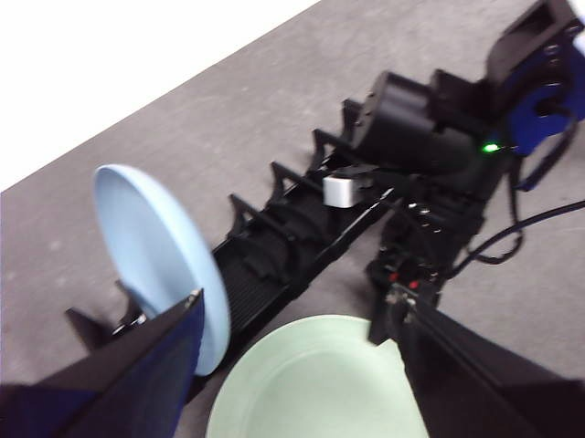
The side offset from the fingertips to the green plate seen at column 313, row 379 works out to 12 millimetres to the right.
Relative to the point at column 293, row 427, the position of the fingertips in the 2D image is higher.
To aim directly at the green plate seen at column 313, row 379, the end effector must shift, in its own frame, down.
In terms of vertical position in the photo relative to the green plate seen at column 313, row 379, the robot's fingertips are further up.
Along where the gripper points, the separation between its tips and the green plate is 203 millimetres.
